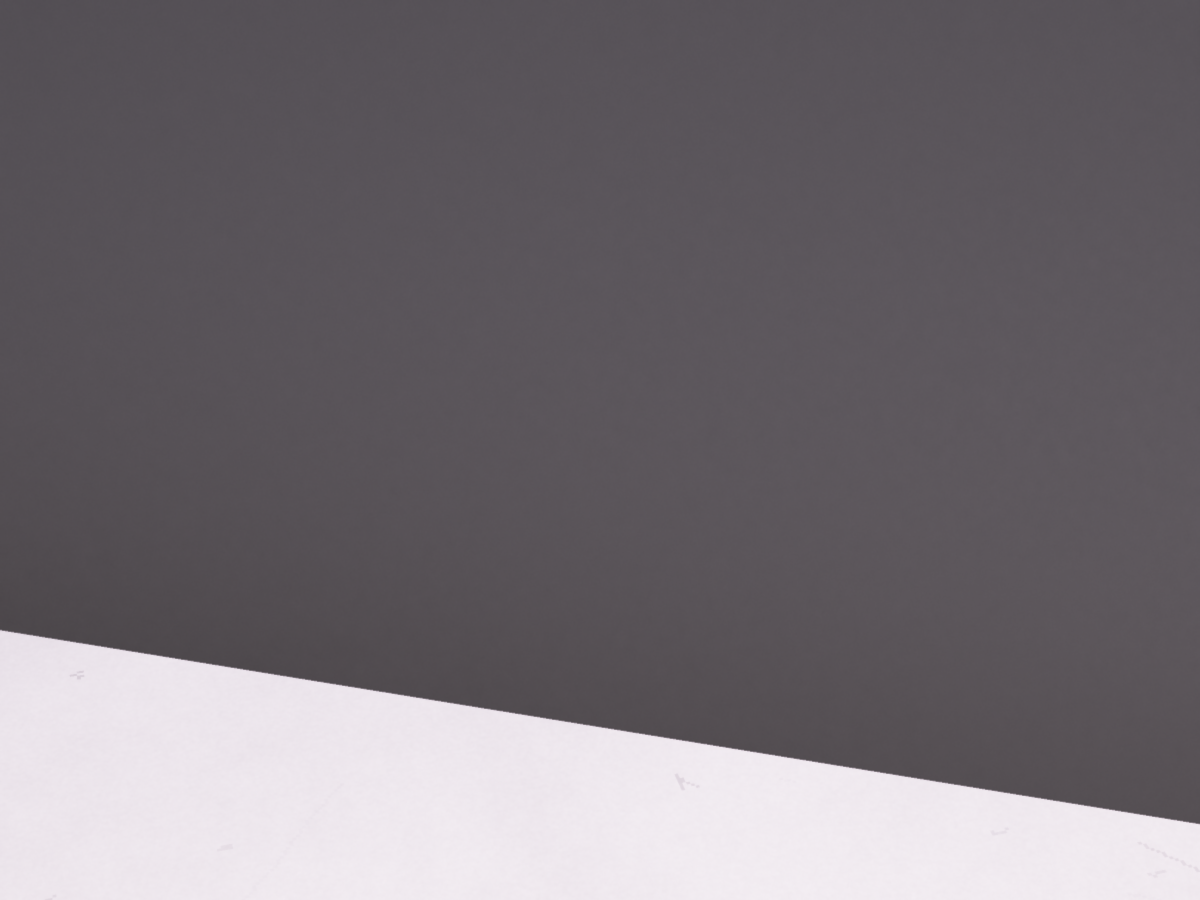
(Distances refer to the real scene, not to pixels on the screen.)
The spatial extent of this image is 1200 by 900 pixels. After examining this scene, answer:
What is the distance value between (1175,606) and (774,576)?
0.046 metres

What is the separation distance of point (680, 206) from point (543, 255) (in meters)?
0.018

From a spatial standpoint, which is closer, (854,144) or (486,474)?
(854,144)

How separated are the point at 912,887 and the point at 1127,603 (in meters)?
0.041

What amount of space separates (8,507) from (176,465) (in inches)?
1.08

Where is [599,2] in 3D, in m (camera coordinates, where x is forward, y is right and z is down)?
(0.218, 0.000, -0.047)

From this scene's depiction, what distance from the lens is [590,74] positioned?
222 millimetres

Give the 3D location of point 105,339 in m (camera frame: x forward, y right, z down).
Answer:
(0.257, -0.061, -0.014)

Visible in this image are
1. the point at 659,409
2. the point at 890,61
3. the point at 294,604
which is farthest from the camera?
the point at 294,604

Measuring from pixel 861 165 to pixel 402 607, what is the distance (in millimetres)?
86

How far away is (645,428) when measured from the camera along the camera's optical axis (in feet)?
0.797

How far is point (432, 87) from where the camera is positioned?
0.228 meters

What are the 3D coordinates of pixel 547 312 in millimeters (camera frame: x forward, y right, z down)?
(238, -6, -16)

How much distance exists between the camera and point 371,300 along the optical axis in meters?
0.244

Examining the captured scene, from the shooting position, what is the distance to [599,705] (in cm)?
26.6

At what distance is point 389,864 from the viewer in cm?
24.6

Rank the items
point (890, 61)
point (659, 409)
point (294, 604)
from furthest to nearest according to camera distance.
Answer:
point (294, 604), point (659, 409), point (890, 61)

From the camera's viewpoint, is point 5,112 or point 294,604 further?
point 294,604

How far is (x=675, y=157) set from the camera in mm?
224

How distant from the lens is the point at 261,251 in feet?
0.803

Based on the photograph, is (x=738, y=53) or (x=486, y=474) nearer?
(x=738, y=53)

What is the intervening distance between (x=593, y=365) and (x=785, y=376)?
22 mm

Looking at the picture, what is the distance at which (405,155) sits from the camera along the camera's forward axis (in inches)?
9.18
